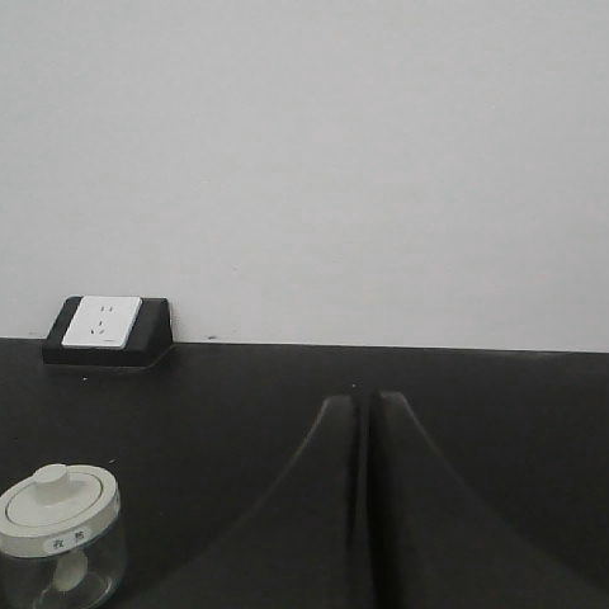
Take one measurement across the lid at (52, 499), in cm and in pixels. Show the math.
Physical span ≈ 6.0 cm
Edge pixels: (46, 466), (63, 552)
Span in pixels = sqrt((63 - 46)^2 + (552 - 466)^2) = 88 px
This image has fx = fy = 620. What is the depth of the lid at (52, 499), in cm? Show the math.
Distance = focal length * physical span / span in pixels = 620 * 6.0 / 88 = 42.3 cm
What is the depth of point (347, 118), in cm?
80.7
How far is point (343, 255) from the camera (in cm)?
87.1
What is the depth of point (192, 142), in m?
0.83
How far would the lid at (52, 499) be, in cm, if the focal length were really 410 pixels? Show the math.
Distance = focal length * physical span / span in pixels = 410 * 6.0 / 88 = 28.0 cm
